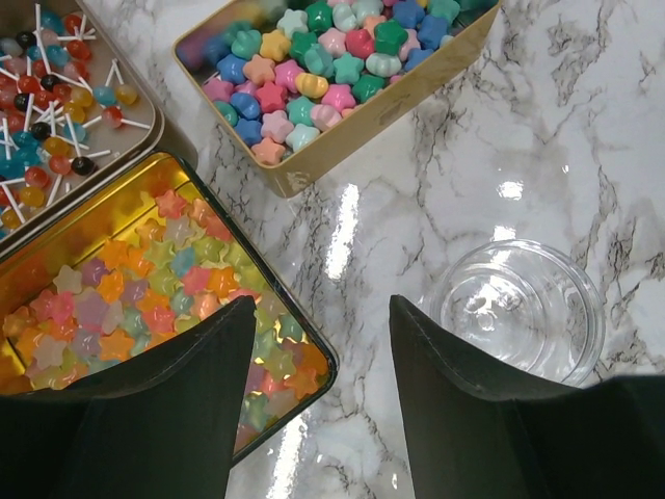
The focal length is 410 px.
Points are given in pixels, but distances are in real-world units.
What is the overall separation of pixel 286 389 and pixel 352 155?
6.45 inches

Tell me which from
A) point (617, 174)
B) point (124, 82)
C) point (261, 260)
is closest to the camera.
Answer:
point (261, 260)

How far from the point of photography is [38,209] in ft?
0.946

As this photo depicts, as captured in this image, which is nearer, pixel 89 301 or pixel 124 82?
pixel 89 301

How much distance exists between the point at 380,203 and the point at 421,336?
18.8cm

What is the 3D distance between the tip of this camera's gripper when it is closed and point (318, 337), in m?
0.074

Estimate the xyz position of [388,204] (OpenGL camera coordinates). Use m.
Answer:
(0.036, 0.035, -0.281)

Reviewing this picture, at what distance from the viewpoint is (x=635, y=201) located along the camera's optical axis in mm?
271

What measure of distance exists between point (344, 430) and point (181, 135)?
0.220m

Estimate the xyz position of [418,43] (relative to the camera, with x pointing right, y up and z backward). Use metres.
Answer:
(0.059, 0.151, -0.288)

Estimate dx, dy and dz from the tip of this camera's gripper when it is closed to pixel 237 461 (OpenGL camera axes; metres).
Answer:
(-0.044, -0.087, -0.058)

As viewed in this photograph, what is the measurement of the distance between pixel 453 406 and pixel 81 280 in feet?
0.913

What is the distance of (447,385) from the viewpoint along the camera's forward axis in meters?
0.073

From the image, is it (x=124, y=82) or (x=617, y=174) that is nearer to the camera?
(x=617, y=174)

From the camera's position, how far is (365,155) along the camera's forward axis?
28.9cm

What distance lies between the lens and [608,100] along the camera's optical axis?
287 millimetres

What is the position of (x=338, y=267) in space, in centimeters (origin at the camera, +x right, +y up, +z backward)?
(0.2, -0.9, -27.4)

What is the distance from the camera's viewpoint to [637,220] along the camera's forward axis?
0.269 meters

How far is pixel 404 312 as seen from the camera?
0.122 metres

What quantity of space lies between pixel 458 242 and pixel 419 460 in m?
0.194

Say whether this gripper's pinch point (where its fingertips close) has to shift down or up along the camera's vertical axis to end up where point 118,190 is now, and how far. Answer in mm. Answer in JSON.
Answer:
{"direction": "up", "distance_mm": 58}

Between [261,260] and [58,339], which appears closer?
[261,260]

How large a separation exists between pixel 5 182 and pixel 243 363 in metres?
0.273

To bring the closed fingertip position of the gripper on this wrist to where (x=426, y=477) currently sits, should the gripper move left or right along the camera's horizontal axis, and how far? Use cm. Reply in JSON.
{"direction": "right", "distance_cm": 2.7}

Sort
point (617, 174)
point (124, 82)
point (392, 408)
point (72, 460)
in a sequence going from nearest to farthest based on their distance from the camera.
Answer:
point (72, 460) < point (392, 408) < point (617, 174) < point (124, 82)

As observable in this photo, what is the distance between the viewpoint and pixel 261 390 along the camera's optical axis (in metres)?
0.248

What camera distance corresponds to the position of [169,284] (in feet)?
0.878
